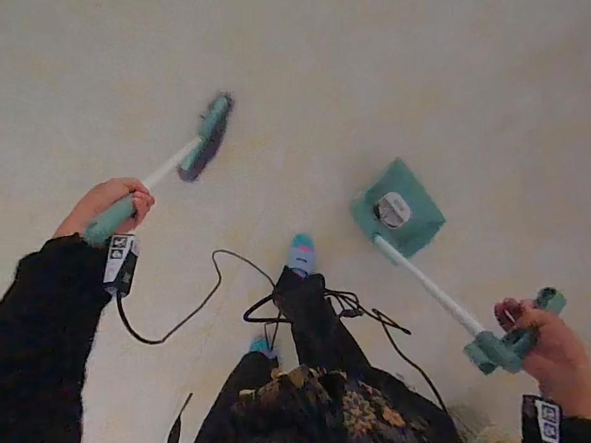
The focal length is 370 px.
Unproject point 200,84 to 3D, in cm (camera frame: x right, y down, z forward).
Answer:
(-41.5, -59.6, 159.1)

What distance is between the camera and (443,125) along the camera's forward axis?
1063mm

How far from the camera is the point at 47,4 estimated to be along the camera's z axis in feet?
4.94

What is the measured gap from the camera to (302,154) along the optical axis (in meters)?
1.29

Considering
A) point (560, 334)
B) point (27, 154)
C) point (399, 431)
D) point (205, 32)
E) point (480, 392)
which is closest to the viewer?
point (399, 431)

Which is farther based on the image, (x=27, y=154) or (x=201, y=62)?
(x=27, y=154)

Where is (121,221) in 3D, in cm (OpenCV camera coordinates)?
(-23.1, 0.0, 48.5)

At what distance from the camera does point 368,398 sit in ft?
0.92

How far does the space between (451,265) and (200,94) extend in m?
1.23

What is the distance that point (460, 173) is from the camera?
42.65 inches

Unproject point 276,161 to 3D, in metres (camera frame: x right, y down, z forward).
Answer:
(-0.067, -0.214, 1.309)

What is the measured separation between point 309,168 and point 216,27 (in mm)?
704

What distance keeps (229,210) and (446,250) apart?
2.432 ft

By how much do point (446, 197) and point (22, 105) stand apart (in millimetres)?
1875

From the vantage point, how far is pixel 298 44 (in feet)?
3.87

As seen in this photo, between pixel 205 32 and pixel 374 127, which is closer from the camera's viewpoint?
pixel 374 127

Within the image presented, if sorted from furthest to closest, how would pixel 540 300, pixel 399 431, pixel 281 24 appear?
pixel 281 24
pixel 540 300
pixel 399 431

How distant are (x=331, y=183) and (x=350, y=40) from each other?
451 mm

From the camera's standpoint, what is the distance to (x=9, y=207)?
1.70 m

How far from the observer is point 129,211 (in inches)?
19.36

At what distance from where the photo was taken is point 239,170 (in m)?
1.31

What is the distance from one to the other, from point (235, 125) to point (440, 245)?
2.601ft

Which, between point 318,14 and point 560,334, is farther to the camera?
point 318,14
